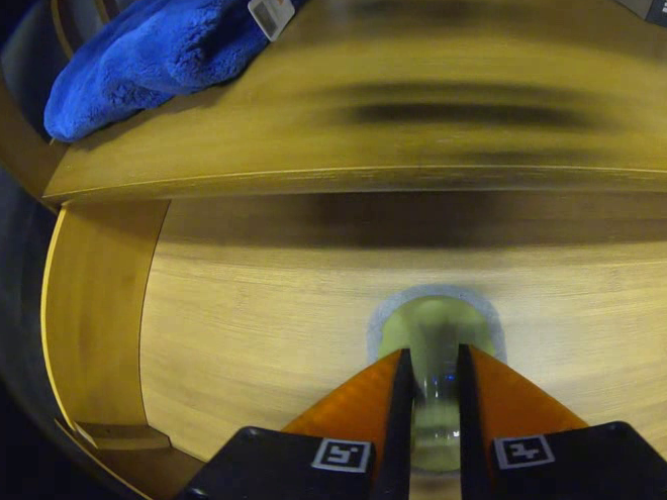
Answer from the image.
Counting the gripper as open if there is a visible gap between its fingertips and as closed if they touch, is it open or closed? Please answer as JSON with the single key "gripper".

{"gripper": "open"}

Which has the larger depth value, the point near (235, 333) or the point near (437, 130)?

The point near (235, 333) sits farther back.

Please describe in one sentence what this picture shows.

A gripper with orange and black fingers is positioned around a clear object above a round green patch with a grey border, in front of wooden furniture with a raised level on which a fluffy blue cloth lies.

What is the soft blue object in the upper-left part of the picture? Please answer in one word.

Cloth

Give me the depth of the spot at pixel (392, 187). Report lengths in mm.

The spot at pixel (392, 187) sits about 103mm away.

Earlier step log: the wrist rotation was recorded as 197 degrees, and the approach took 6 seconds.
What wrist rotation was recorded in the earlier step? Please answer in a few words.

197 degrees

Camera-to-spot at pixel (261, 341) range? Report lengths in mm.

I'd say 223mm.

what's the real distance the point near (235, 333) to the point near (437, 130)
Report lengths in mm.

I get 206mm.

